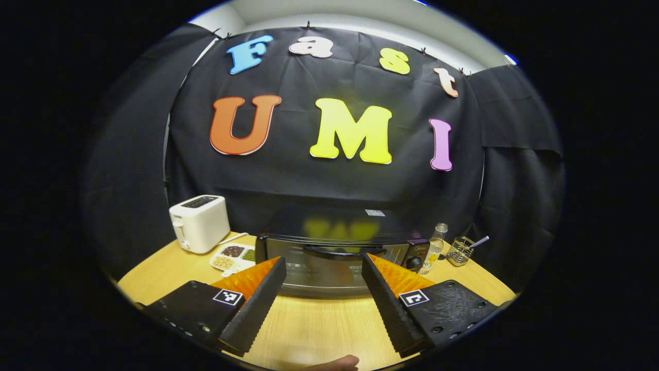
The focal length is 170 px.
How far into the scene is the spot at pixel 316,151, counting from the camera?
A) 13.7 inches
B) 24.2 inches
B
Give me the range from the camera to the spot at pixel 307,69.
A) 12.0 inches
B) 22.0 inches
C) 6.5 inches
B
What's the distance from my viewpoint to the spot at pixel 466,167?
A) 25.7 inches
B) 16.8 inches
A
Find which of the spot at pixel 335,183 and the spot at pixel 320,218 lies farther from the camera.
A) the spot at pixel 335,183
B) the spot at pixel 320,218
A
If I'm looking through this camera, how far away is the spot at pixel 445,85?
A) 22.9 inches
B) 33.9 inches
A
Please tell me the depth of the spot at pixel 238,146 as seen from the camera.
A) 22.4 inches
B) 8.4 inches
C) 13.7 inches
D) 5.1 inches
A
